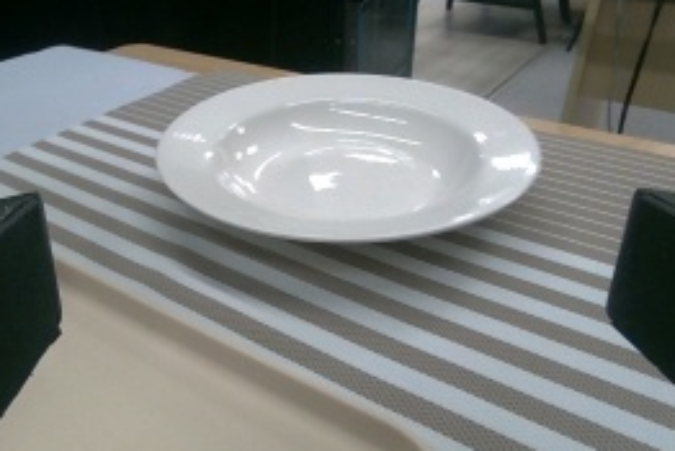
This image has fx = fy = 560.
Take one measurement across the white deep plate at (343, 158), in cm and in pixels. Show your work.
Physical span ≈ 20.3 cm
Edges: (158, 158), (539, 158)
Span in pixels = 539 - 158 = 381 px
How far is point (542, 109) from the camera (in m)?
2.32
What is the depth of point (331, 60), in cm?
161.3
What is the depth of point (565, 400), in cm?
20.6
